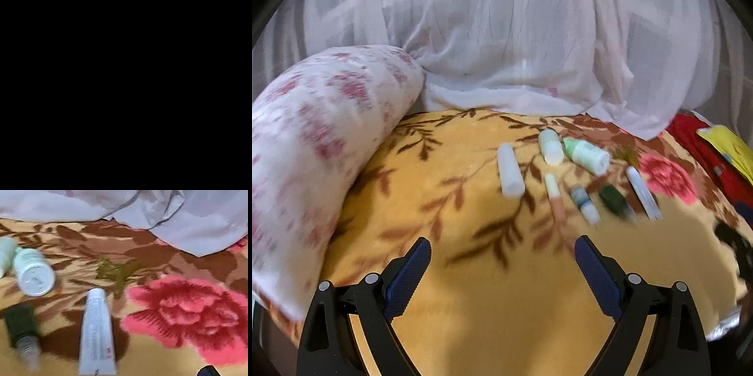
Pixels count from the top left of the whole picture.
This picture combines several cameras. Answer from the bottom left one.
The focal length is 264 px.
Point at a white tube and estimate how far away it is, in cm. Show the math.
Position in the image: (96, 334)
Edges: (81, 332), (112, 332)
Size in pixels = 112 - 81 = 31 px
Physical size ≈ 3.5 cm
Distance from the camera = focal length · physical size / size in pixels = 264 · 3.5 / 31 = 29.8 cm
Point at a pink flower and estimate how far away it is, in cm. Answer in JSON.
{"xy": [194, 319], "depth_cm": 32.0}
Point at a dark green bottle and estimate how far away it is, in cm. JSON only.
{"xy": [21, 325], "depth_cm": 27.9}
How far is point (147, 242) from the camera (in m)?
0.48
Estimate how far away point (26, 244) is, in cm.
47.1
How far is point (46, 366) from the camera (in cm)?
26.0
